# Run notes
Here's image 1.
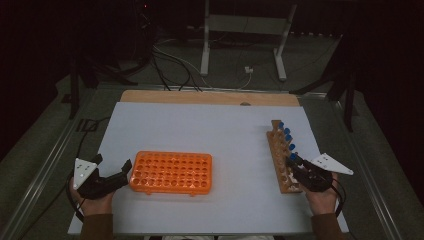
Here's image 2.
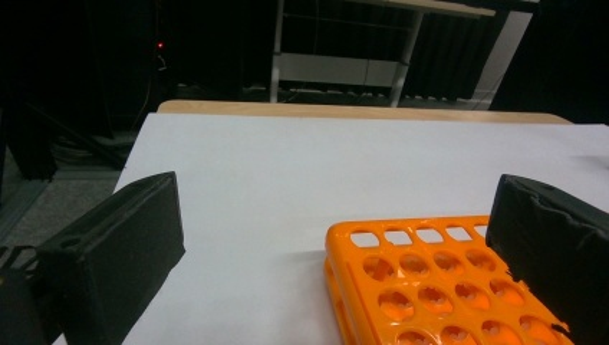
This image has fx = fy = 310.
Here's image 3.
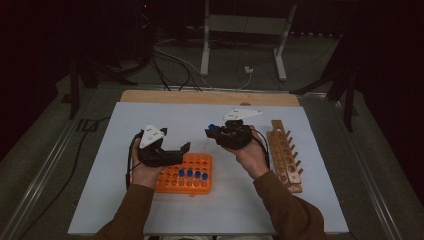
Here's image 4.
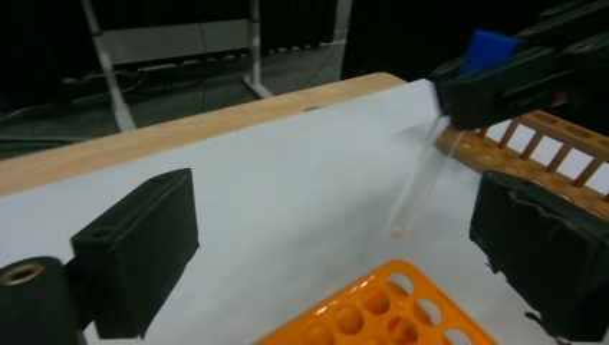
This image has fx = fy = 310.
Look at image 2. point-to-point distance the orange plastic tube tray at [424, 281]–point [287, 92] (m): 2.15
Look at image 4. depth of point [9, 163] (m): 0.36
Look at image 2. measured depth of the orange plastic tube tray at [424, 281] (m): 0.17
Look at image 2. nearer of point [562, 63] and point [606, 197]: point [606, 197]
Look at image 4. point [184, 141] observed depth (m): 0.42
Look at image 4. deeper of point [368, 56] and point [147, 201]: point [368, 56]
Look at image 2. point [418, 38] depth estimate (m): 2.20
